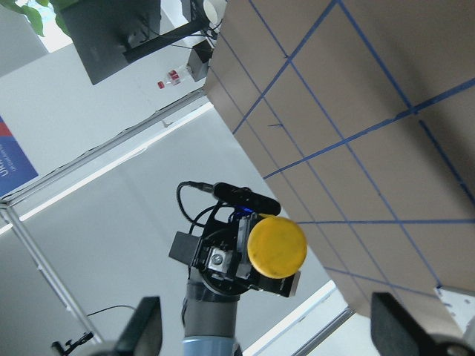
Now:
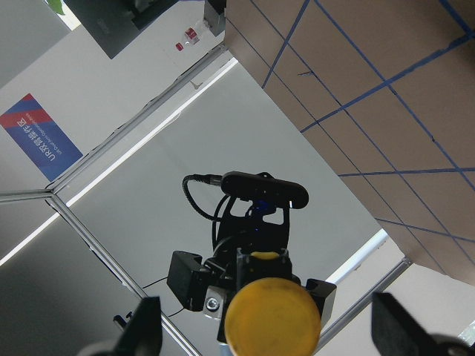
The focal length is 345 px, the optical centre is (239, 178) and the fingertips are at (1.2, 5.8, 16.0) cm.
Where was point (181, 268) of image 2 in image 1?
[187, 238]
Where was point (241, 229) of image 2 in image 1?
[226, 227]
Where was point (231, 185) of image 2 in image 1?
[222, 191]
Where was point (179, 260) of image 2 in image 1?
[185, 234]
